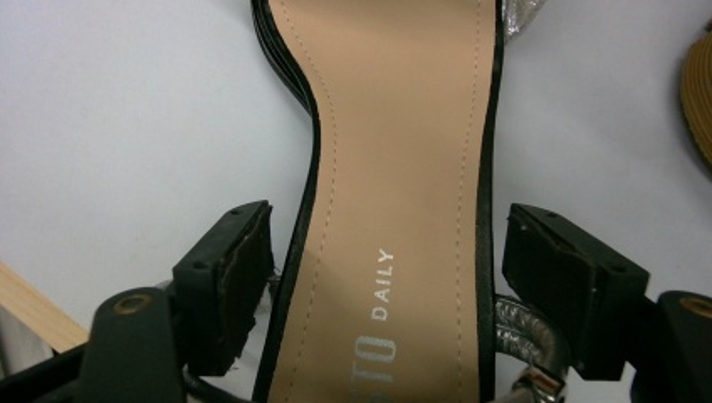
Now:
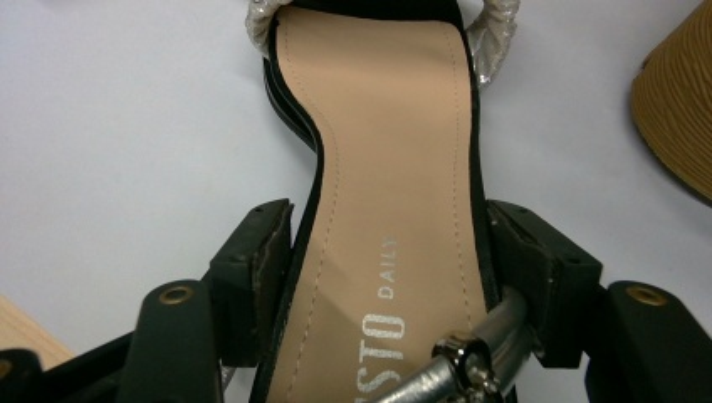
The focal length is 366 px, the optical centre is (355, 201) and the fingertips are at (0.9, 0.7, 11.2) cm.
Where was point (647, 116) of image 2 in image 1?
[697, 92]
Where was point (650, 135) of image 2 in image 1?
[695, 115]
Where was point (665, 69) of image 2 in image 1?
out of view
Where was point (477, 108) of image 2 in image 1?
[499, 69]
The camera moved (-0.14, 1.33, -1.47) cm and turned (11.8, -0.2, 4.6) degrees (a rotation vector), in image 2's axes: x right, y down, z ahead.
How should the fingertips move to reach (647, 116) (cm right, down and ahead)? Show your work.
Same point in image 1: (697, 92)
Lens distortion: small
Without the rotation = (697, 92) rotated by (-11.8, 0.2, -4.6) degrees = (677, 145)
Parallax in x = 677 − 647 = 30 px
Pixels from centre = 677 − 355 = 322 px
Depth = (focal length × move right − pixels from centre × move ahead) / parallax = (366 × (-0.14) − 322 × (-1.47)) / 30 = (-51.24 − (-473.34)) / 30 = 422.1 / 30 = 14.1 cm
Right of the camera ≈ 11.4 cm
Down from the camera ≈ -3.3 cm
Offset = (right, down, depth) − fingertips = (11.4, -3.3, 14.1) − (0.9, 0.7, 11.2) = (10.5, -4.0, 2.9) cm
Between the fingers? no
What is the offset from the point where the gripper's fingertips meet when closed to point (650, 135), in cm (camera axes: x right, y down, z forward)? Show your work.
Same point in image 1: (695, 115)
Lens distortion: small
Without the rotation = (695, 115) rotated by (-11.8, 0.2, -4.6) degrees = (681, 166)
Parallax in x = 681 − 650 = 31 px
Pixels from centre = 681 − 355 = 326 px
Depth = (focal length × move right − pixels from centre × move ahead) / parallax = (366 × (-0.14) − 326 × (-1.47)) / 31 = (-51.24 − (-479.22)) / 31 = 427.98 / 31 = 13.8 cm
Right of the camera ≈ 11.3 cm
Down from the camera ≈ -2.5 cm
Offset = (right, down, depth) − fingertips = (11.3, -2.5, 13.8) − (0.9, 0.7, 11.2) = (10.4, -3.2, 2.6) cm
Between the fingers? no
